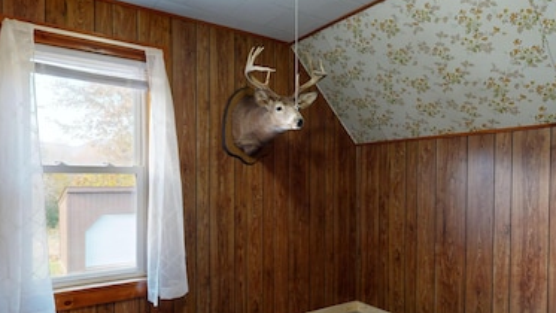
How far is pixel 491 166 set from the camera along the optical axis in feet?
8.93

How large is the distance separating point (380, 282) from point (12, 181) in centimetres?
295

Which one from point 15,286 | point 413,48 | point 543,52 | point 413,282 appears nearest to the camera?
point 15,286

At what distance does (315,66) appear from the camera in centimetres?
322

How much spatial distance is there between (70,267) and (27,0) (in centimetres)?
159

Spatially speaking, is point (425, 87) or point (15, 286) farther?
point (425, 87)

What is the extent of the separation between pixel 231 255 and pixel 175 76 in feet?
4.51

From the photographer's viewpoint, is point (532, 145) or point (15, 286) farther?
point (532, 145)

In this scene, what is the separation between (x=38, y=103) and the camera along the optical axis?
207 cm

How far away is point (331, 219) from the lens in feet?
11.1

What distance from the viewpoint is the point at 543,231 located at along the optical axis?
243cm

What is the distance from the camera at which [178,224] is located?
7.78 ft

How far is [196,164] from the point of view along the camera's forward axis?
263cm

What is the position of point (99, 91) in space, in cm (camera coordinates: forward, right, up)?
(231, -115, 40)

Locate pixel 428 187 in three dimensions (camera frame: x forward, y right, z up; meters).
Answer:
(3.07, 1.21, -0.26)

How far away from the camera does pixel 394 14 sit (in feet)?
8.02

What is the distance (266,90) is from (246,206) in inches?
38.2

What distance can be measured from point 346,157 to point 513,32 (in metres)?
1.67

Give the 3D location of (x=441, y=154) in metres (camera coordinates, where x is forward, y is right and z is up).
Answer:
(3.00, 1.27, 0.00)

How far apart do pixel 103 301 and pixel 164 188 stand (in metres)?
0.81

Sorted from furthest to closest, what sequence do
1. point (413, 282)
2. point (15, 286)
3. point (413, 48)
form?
point (413, 282)
point (413, 48)
point (15, 286)

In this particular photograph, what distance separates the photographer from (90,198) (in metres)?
2.26

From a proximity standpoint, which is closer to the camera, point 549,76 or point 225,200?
point 549,76
